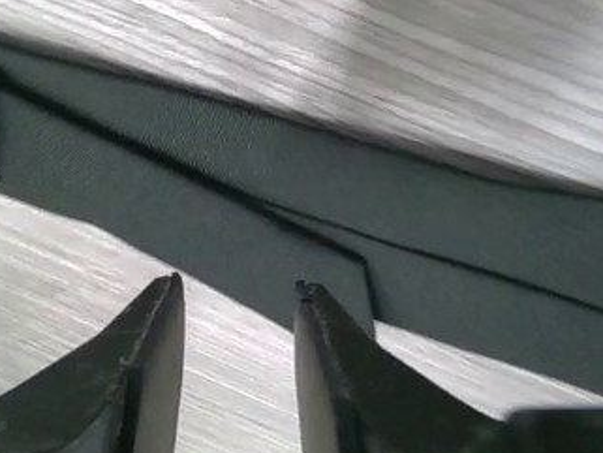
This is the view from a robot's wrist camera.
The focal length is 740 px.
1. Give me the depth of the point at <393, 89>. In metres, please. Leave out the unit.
0.162
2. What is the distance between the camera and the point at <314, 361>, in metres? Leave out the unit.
0.102
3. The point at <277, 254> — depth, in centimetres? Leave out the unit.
19.9
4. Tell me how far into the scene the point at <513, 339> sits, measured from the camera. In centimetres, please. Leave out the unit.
20.1
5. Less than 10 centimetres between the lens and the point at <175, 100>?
No
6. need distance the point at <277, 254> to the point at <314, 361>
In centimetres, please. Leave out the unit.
9.8
